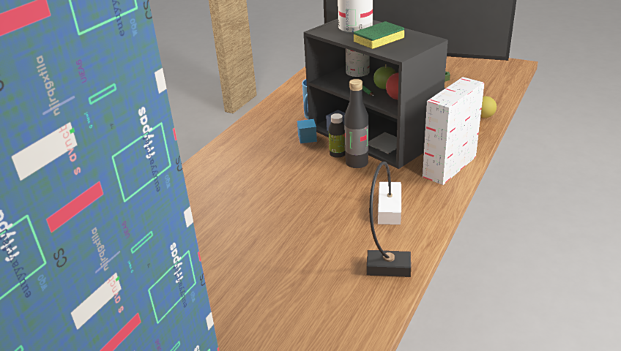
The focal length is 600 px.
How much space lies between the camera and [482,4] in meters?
1.662

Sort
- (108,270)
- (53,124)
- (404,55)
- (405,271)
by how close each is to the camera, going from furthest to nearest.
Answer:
(404,55) → (405,271) → (108,270) → (53,124)

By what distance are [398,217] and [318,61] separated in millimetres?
547

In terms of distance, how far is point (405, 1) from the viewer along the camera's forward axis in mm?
1721

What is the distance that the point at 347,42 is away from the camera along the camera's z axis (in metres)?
1.518

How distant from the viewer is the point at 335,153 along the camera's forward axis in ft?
5.288

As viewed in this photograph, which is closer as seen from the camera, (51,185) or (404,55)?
(51,185)

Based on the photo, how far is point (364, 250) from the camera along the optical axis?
1295 millimetres

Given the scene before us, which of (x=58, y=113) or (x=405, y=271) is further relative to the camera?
(x=405, y=271)

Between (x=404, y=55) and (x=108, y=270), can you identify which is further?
(x=404, y=55)

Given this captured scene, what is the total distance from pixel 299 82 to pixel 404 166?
0.620m

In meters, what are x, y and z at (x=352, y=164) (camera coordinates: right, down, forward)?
(0.109, -0.028, 1.566)

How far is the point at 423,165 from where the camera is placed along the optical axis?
4.914 feet

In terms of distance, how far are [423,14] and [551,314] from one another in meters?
1.166

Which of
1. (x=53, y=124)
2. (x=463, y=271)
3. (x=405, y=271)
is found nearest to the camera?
(x=53, y=124)

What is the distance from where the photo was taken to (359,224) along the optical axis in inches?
54.03

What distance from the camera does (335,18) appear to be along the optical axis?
1.814 metres

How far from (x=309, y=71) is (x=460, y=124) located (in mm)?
451

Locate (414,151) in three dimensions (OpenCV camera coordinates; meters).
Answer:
(0.271, -0.064, 1.577)

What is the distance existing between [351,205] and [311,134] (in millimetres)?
324

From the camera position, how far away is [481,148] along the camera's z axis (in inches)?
63.68

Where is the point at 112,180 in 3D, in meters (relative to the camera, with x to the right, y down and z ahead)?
(-0.195, 0.005, 0.595)

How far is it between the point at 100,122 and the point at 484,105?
1353 millimetres
